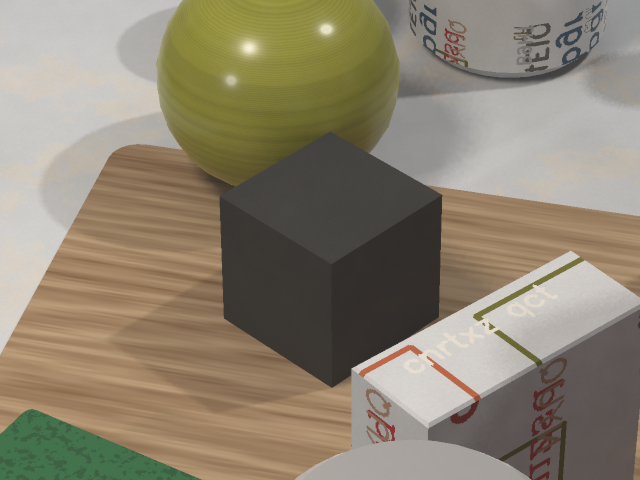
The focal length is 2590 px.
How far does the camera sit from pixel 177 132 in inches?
32.48

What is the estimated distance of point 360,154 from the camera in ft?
2.572

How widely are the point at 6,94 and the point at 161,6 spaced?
0.076m

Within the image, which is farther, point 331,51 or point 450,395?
point 331,51

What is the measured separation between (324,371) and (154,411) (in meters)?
0.052

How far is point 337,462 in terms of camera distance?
564 millimetres

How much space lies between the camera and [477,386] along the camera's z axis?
2.077ft

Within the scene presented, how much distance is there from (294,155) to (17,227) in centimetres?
10.6

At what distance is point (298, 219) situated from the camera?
75.8 centimetres

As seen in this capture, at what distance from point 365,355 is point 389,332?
0.42 inches

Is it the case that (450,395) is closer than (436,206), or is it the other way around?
(450,395)

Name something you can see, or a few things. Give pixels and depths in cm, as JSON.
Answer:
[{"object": "block", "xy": [330, 257], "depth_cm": 74.4}]

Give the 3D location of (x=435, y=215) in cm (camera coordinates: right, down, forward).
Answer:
(3.4, -0.7, 76.9)

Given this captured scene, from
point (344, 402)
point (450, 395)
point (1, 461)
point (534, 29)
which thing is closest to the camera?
point (450, 395)

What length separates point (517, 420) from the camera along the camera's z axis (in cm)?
64.6

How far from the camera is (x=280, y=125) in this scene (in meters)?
0.802

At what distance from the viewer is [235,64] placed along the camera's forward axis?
2.626 ft

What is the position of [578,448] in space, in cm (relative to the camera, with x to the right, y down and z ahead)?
(6.7, 5.4, 67.1)
